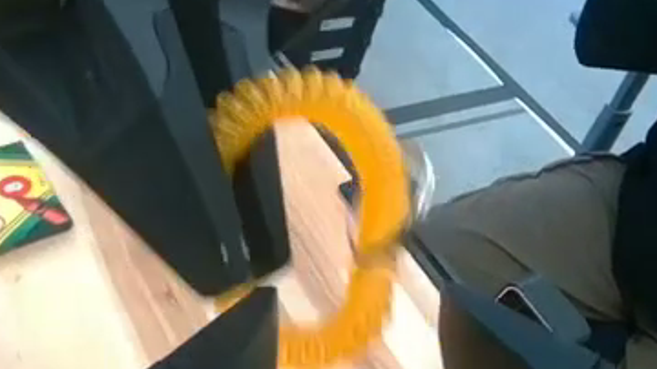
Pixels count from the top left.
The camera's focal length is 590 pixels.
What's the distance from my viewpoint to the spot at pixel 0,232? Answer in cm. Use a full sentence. In this image, the depth of the spot at pixel 0,232 is roughly 31.5 cm.
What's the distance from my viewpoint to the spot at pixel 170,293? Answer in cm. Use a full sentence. In this image, the depth of the spot at pixel 170,293 is roughly 32.9 cm.
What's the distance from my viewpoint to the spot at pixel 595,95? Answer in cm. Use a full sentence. In this image, the depth of the spot at pixel 595,95 is roughly 229.8 cm.
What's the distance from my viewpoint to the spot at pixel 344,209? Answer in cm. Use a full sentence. In this image, the depth of the spot at pixel 344,209 is roughly 40.5 cm.
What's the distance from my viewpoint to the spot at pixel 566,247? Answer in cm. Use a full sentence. In this image, the depth of the spot at pixel 566,247 is roughly 77.2 cm.
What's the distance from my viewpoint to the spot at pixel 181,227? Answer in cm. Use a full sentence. In this image, the depth of the spot at pixel 181,227 is roughly 11.4 cm.
